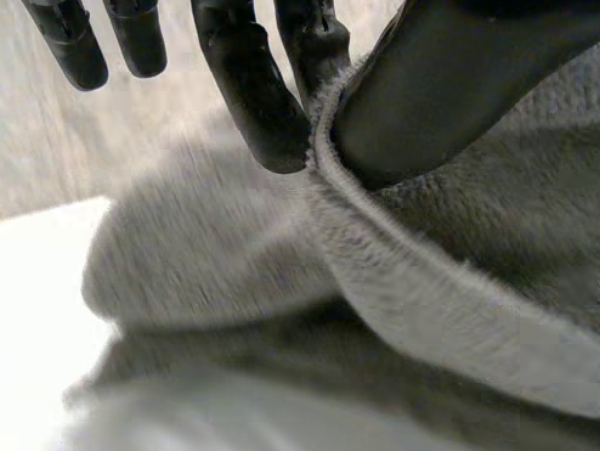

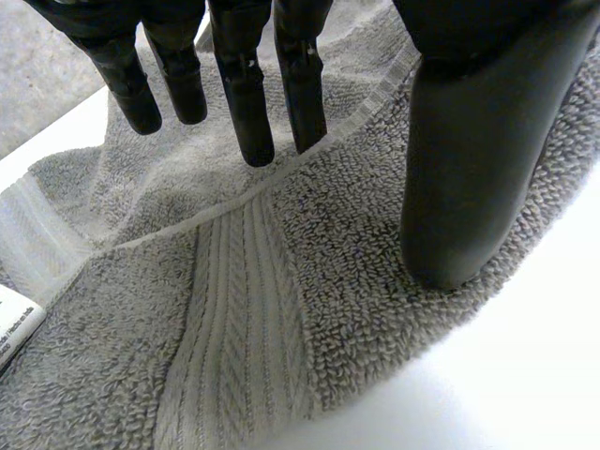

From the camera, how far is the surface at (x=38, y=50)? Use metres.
Approximately 0.551 m.
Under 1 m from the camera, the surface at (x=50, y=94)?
Yes.
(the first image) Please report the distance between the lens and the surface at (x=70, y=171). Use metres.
Approximately 0.615 m.
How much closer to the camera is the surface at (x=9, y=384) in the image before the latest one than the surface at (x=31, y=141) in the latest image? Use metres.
0.263 m.
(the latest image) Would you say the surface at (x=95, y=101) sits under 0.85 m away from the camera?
Yes.
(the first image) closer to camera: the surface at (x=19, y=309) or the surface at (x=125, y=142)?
The surface at (x=19, y=309).
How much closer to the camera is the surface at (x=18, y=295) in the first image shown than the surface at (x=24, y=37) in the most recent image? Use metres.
0.159 m.
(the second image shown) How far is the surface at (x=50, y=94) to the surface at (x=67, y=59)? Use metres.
Approximately 0.066 m.
